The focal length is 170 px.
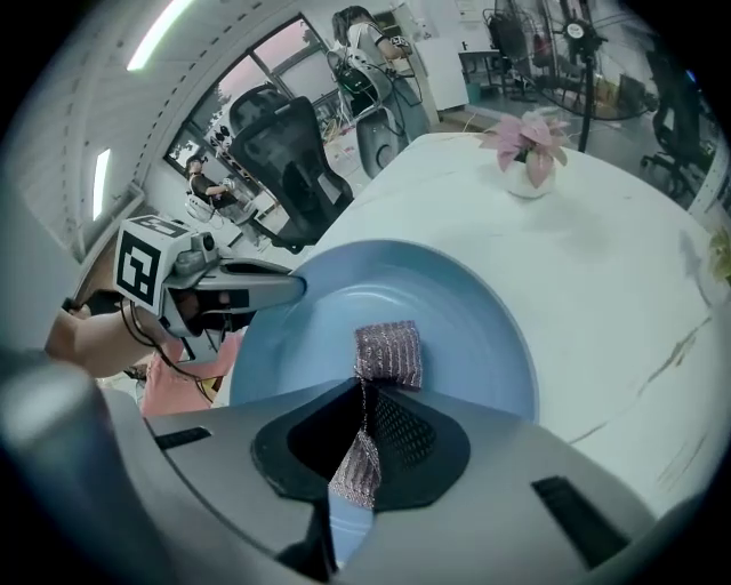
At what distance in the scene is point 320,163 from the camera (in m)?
0.745

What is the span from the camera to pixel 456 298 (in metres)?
0.117

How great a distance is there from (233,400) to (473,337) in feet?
0.817

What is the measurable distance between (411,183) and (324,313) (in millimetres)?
209

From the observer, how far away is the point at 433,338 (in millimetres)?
123

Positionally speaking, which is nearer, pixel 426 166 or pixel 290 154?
pixel 426 166

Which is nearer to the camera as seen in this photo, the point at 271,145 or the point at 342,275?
the point at 342,275

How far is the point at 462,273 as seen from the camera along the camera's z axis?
10.8 centimetres

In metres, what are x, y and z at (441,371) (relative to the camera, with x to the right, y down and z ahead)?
(0.053, 0.055, 0.112)

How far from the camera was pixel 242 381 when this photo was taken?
0.160 meters

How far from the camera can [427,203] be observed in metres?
0.184

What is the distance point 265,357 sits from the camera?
0.176 m

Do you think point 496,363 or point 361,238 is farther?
point 361,238

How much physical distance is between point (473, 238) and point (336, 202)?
877 mm

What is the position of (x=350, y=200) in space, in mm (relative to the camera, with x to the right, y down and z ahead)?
(-99, -548, 922)

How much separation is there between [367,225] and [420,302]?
130mm

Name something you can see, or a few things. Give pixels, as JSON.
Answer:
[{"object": "metallic mesh scrubber", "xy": [385, 354]}]

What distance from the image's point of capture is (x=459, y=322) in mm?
116
